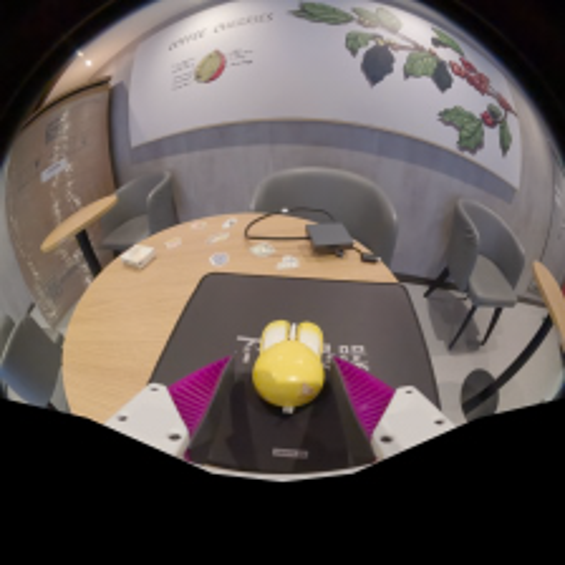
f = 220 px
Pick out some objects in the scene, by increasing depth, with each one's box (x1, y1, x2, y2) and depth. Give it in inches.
1. yellow computer mouse: [252, 320, 325, 411]; 6.5 in
2. round wooden table: [63, 214, 399, 424]; 9.3 in
3. black desk mat: [151, 272, 441, 409]; 9.5 in
4. white small box: [121, 245, 156, 270]; 13.5 in
5. white sticker: [277, 255, 300, 270]; 13.8 in
6. white sticker: [209, 252, 230, 267]; 14.1 in
7. white sticker: [250, 242, 275, 257]; 14.9 in
8. gray chair: [250, 166, 399, 265]; 37.8 in
9. gray chair: [101, 172, 179, 255]; 60.1 in

